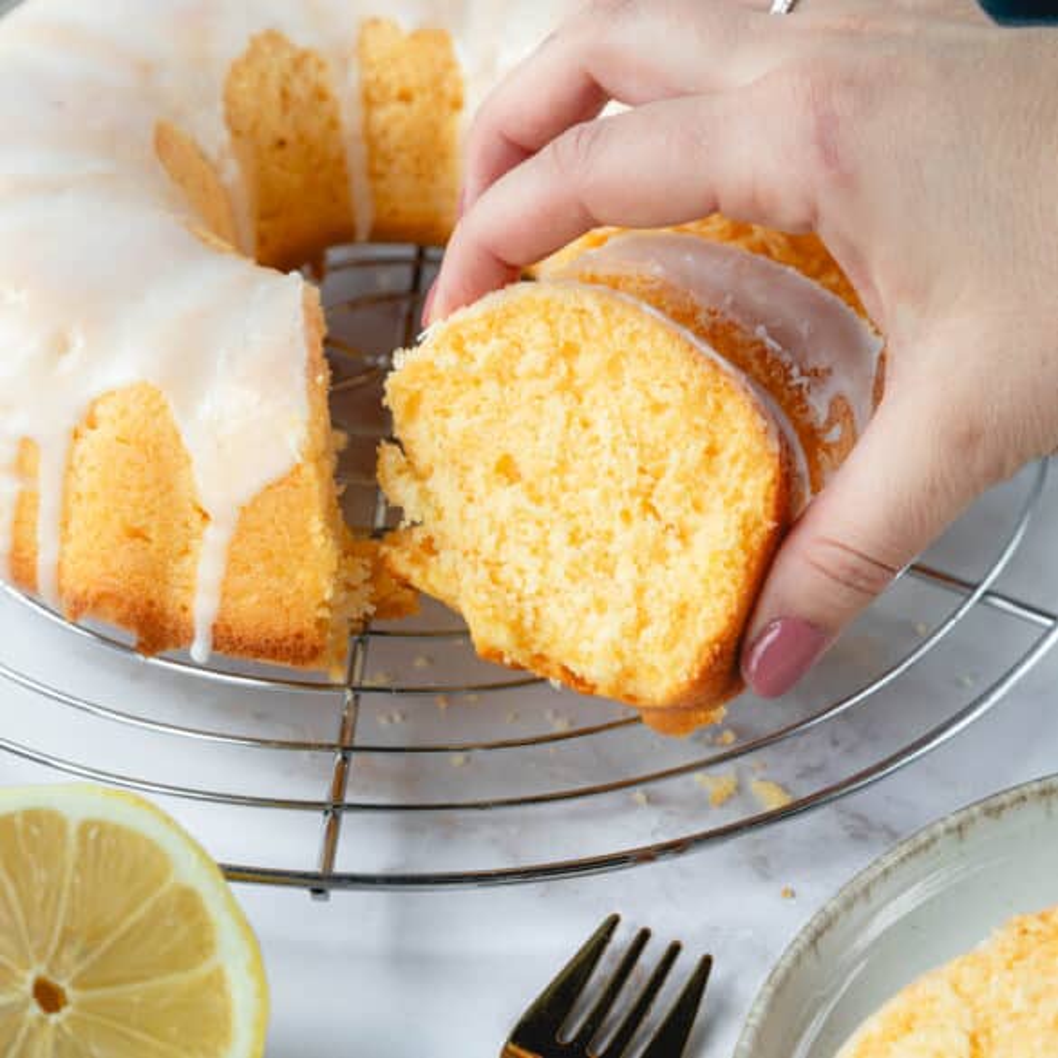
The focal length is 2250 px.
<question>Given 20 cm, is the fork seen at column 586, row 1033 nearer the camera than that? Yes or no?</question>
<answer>No</answer>
